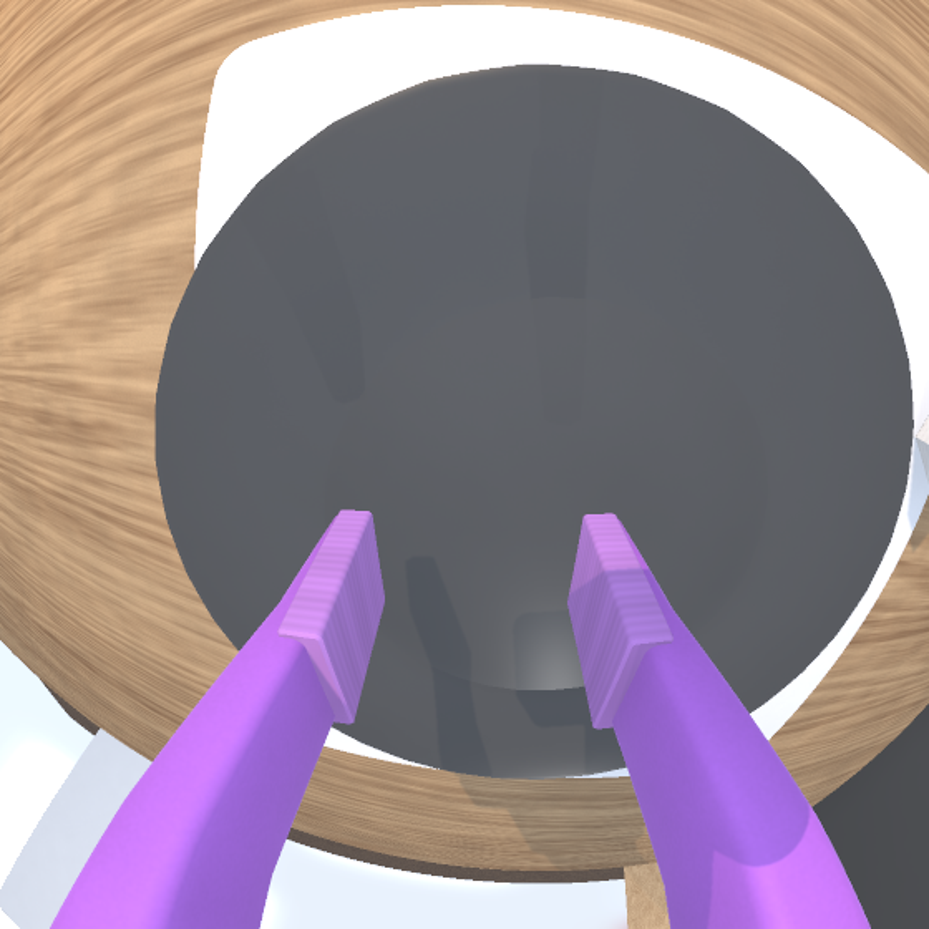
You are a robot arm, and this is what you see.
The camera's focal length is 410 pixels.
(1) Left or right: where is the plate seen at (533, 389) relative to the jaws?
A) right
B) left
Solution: A
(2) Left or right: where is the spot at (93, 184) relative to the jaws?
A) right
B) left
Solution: B
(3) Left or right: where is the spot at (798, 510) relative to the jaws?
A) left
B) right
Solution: B
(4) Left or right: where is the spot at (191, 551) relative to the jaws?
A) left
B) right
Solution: A
